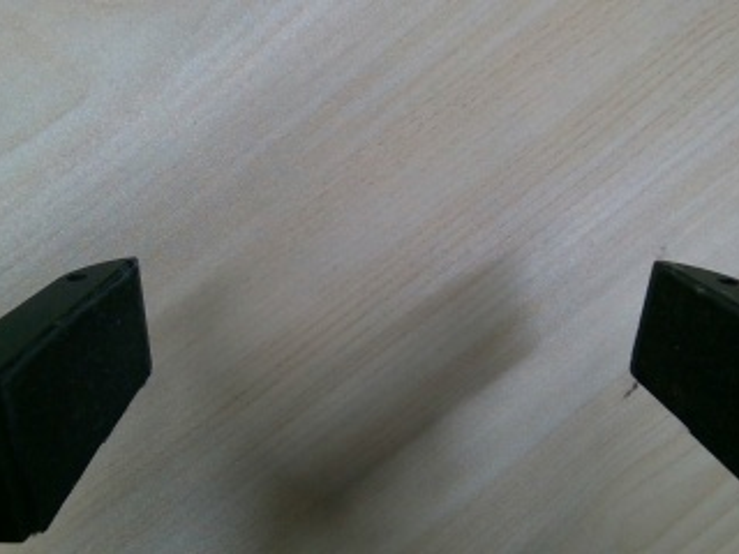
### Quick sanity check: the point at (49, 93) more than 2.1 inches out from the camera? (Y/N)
Y

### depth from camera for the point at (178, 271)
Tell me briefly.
The point at (178, 271) sits about 4.4 inches away.

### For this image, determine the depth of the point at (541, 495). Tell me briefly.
Estimated at 4.9 inches.

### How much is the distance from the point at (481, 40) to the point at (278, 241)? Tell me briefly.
It's about 2.7 inches.

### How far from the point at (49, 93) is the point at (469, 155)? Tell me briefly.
Approximately 3.7 inches.

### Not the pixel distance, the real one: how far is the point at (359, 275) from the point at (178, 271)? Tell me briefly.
The distance is about 1.6 inches.

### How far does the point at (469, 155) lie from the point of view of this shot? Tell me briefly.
4.7 inches from the camera.

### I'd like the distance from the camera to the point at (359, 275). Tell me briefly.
It's about 4.6 inches away.

